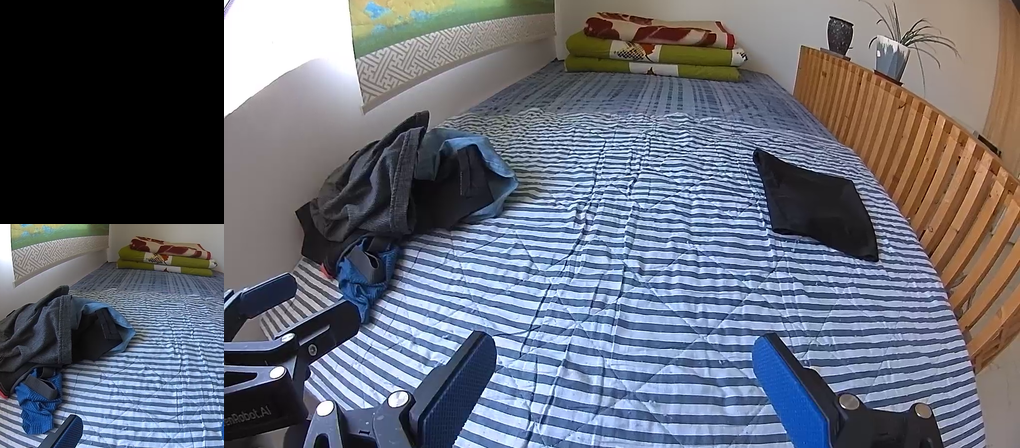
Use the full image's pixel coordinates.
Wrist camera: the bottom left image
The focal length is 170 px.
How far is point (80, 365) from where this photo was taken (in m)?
0.466

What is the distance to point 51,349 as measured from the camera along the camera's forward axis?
0.416 m

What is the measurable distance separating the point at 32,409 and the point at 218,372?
0.481 metres

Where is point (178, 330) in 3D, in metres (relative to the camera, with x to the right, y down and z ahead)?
(0.229, -0.023, 0.558)

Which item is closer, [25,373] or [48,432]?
[48,432]

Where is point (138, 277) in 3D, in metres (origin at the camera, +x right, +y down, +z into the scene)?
(0.187, -0.464, 1.256)

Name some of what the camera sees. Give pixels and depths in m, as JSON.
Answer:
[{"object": "blue-and-white striped quilt", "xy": [152, 372], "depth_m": 0.414}]

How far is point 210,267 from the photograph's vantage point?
1.250 meters

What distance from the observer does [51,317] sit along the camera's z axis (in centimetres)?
42.7

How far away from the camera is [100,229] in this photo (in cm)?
144.1

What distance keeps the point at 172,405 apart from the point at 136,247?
141.4 cm

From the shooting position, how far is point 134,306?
0.742 m

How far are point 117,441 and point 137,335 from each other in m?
0.351

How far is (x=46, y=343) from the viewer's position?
16.30 inches

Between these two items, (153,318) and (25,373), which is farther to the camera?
(153,318)

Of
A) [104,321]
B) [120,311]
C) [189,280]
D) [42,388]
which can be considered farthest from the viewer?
[189,280]

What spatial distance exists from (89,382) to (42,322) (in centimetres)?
20.2

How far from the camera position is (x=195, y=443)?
0.784ft
